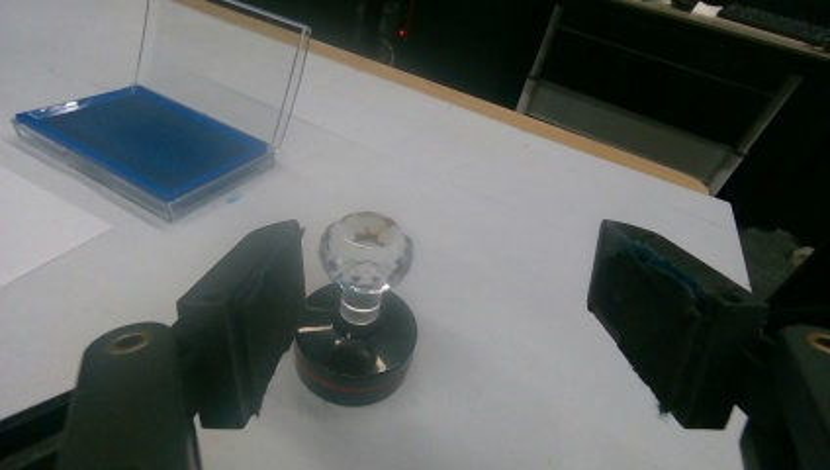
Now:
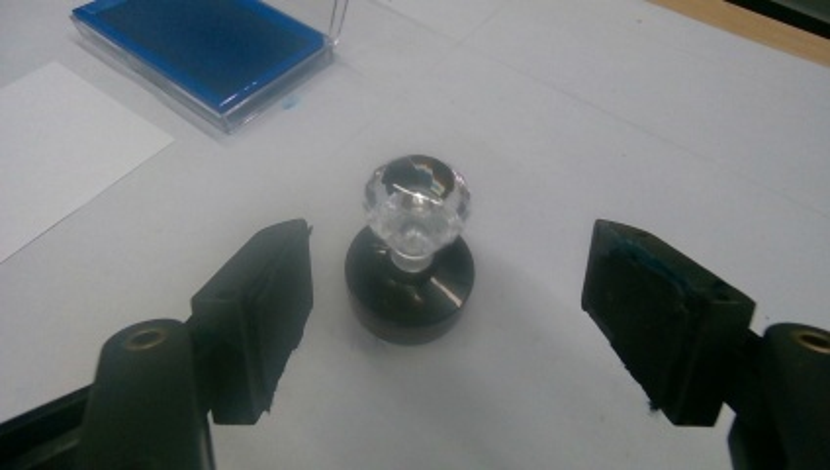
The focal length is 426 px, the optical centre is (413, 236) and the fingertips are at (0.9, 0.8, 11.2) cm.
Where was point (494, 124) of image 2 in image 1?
[421, 216]
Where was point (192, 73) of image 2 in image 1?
[139, 169]
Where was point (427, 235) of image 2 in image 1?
[379, 271]
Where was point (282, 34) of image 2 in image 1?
[229, 142]
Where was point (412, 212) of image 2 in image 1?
[365, 256]
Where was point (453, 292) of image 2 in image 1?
[398, 347]
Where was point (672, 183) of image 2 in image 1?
[575, 260]
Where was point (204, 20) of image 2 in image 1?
[153, 129]
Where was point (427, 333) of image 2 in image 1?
[376, 391]
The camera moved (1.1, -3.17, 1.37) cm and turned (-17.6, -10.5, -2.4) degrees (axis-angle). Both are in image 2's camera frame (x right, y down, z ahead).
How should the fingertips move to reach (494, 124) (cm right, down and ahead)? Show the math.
Same point in image 1: (421, 216)
Lens distortion: small
Without the rotation = (421, 216) rotated by (17.6, 10.5, 2.4) degrees = (508, 78)
Shift in y = 78 - 124 = -46 px
Pixels from centre = 78 - 236 = -158 px
Depth = (focal length * move down - pixels from centre * move ahead) / shift = (426 * (-3.17) - (-158) * 1.37) / (-46) = (-1350.42 - (-216.46)) / (-46) = -1133.96 / (-46) = 24.7 cm
Right of the camera = (x - centre x) * depth / focal length = (494 - 413) * 24.7 / 426 = 4.7 cm
Down from the camera = (y - centre y) * depth / focal length = (124 - 236) * 24.7 / 426 = -6.5 cm
Offset = (right, down, depth) - fingertips = (4.7, -6.5, 24.7) - (0.9, 0.8, 11.2) = (3.8, -7.3, 13.5) cm
Between the fingers? no
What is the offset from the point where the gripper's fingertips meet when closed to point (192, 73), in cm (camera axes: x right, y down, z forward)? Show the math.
Same point in image 1: (139, 169)
Lens distortion: small
Without the rotation = (139, 169) rotated by (17.6, 10.5, 2.4) degrees = (224, 27)
Shift in y = 27 - 73 = -46 px
Pixels from centre = 27 - 236 = -209 px
Depth = (focal length * move down - pixels from centre * move ahead) / shift = (426 * (-3.17) - (-209) * 1.37) / (-46) = (-1350.42 - (-286.33)) / (-46) = -1064.09 / (-46) = 23.1 cm
Right of the camera = (x - centre x) * depth / focal length = (192 - 413) * 23.1 / 426 = -12.0 cm
Down from the camera = (y - centre y) * depth / focal length = (73 - 236) * 23.1 / 426 = -8.8 cm
Offset = (right, down, depth) - fingertips = (-12.0, -8.8, 23.1) - (0.9, 0.8, 11.2) = (-12.9, -9.6, 11.9) cm
Between the fingers? no
